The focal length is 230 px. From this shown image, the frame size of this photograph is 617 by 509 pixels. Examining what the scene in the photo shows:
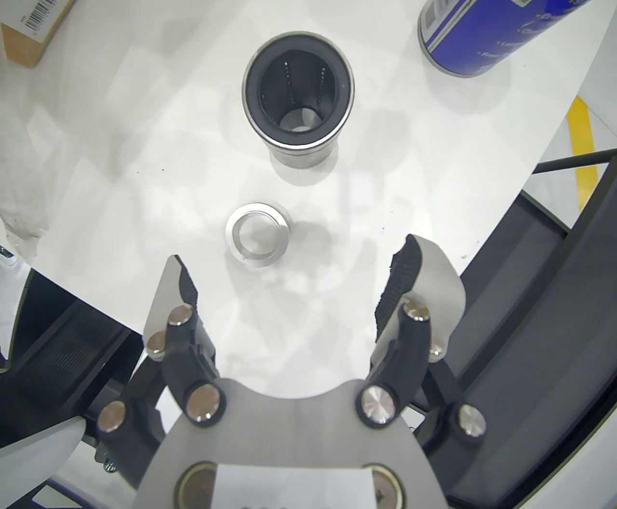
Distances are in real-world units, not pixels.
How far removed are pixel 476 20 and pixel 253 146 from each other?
0.493 ft

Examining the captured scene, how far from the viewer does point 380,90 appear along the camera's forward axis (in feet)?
0.521

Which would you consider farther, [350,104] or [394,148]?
[394,148]

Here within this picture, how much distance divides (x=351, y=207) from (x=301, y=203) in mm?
39

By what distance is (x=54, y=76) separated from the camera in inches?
6.64

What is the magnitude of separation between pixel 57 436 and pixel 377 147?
684mm

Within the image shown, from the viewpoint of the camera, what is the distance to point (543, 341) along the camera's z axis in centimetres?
39.4

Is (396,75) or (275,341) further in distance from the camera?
(275,341)

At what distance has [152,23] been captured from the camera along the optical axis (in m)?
0.158

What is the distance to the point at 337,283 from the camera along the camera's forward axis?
0.191m

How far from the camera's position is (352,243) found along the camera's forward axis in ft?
0.600

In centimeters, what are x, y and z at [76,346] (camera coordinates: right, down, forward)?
(-49.7, 22.5, 49.1)

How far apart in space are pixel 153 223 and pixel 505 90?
29.1 centimetres

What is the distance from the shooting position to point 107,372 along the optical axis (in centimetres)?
52.0

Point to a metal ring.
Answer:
(258, 233)

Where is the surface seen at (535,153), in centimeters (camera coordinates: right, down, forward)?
(18.1, -7.1, 16.0)

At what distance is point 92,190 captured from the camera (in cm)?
18.7

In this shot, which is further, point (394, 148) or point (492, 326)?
point (492, 326)
